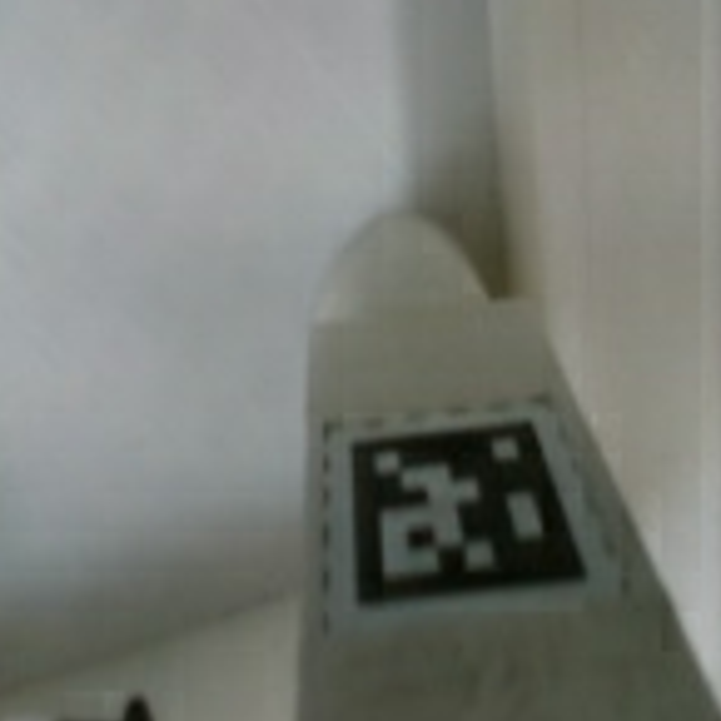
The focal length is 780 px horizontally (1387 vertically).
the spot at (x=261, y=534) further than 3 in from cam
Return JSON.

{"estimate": true}

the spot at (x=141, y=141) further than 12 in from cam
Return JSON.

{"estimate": false}

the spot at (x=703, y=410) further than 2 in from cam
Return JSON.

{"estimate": true}

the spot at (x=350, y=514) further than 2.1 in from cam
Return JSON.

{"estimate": true}

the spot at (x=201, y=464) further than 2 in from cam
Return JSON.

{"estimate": true}

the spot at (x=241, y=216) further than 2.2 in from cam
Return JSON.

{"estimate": true}

